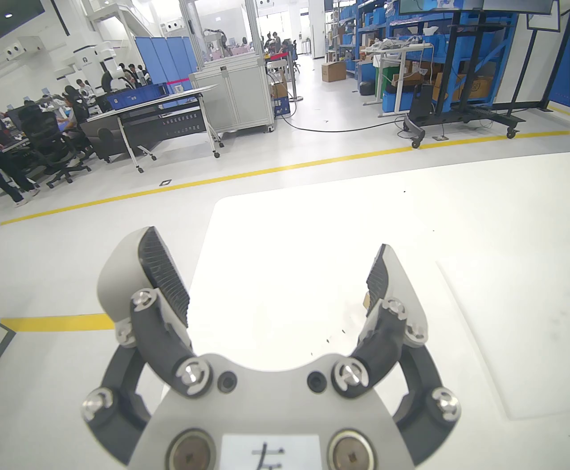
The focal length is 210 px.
What depth does the camera see pixel <85, 75> at? I need it in feet. Number only.
8.5
Estimate how far from the lens pixel <165, 133> is. I need it in feet. Number only.
8.3
Taking depth into account, what's the distance between pixel <85, 75> and pixel <331, 146>? I need it in feet. Number only.
11.1
How much deeper does pixel <147, 16> sit in the image than pixel <331, 146>? I need it in feet. Number only.
5.4
